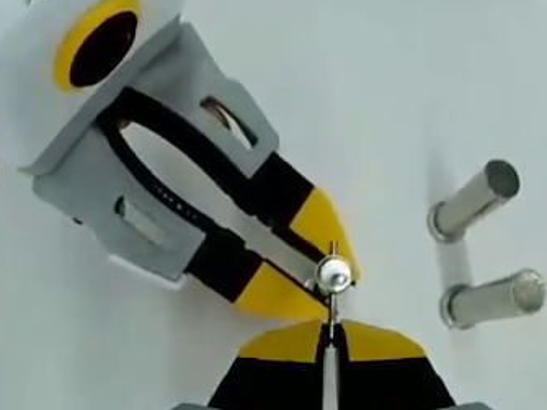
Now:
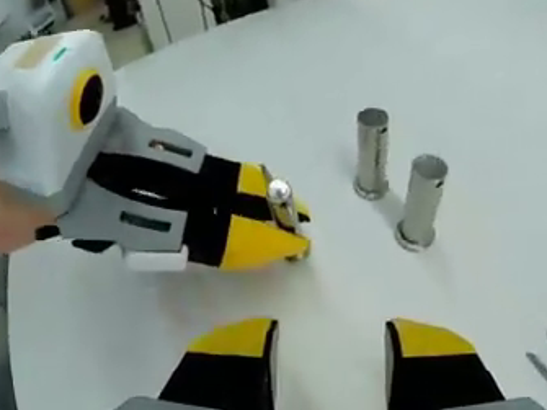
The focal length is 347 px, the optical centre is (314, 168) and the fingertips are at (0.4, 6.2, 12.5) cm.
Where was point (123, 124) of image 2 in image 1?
[183, 48]
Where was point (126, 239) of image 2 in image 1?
[113, 239]
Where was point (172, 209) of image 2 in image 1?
[188, 222]
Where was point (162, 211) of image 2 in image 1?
[173, 219]
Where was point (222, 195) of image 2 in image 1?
[266, 223]
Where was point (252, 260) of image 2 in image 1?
[267, 313]
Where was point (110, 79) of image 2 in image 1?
[160, 3]
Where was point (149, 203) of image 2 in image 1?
[161, 199]
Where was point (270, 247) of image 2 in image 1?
[293, 311]
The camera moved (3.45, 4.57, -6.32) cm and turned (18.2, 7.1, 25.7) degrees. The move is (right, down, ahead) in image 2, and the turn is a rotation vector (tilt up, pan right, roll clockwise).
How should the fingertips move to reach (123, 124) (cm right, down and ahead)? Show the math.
Same point in image 1: (183, 48)
Lens distortion: large, but it has little effect on this depth
Without the rotation = (183, 48) rotated by (-18.2, -7.1, -25.7) degrees = (121, 235)
Shift in y = 235 - 124 = 111 px
Pixels from centre = 235 - 168 = 67 px
Depth = (focal length · move down - pixels from centre · move ahead) / shift = (347 · 4.57 - 67 · (-6.32)) / 111 = (1585.79 - (-423.44)) / 111 = 2009.23 / 111 = 18.1 cm
Right of the camera ≈ -11.3 cm
Down from the camera ≈ -2.6 cm
Offset = (right, down, depth) - fingertips = (-11.3, -2.6, 18.1) - (0.4, 6.2, 12.5) = (-11.7, -8.8, 5.6) cm
Would the fingertips close on that exact spot? no
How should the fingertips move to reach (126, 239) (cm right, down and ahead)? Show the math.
Same point in image 1: (113, 239)
Lens distortion: large, but it has little effect on this depth
Without the rotation = (113, 239) rotated by (-18.2, -7.1, -25.7) degrees = (102, 497)
Shift in y = 497 - 239 = 258 px
Pixels from centre = 497 - 168 = 329 px
Depth = (focal length · move down - pixels from centre · move ahead) / shift = (347 · 4.57 - 329 · (-6.32)) / 258 = (1585.79 - (-2079.28)) / 258 = 3665.07 / 258 = 14.2 cm
Right of the camera ≈ -8.7 cm
Down from the camera ≈ 3.3 cm
Offset = (right, down, depth) - fingertips = (-8.7, 3.3, 14.2) - (0.4, 6.2, 12.5) = (-9.1, -2.9, 1.7) cm
Would the fingertips close on that exact spot? no
